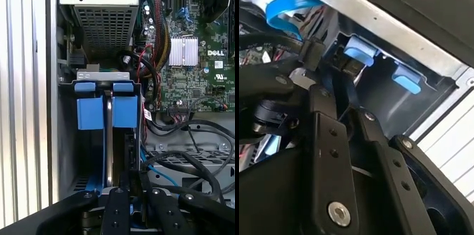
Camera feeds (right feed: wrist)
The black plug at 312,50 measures one centimetre across.
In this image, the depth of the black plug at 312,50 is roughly fourteen centimetres.
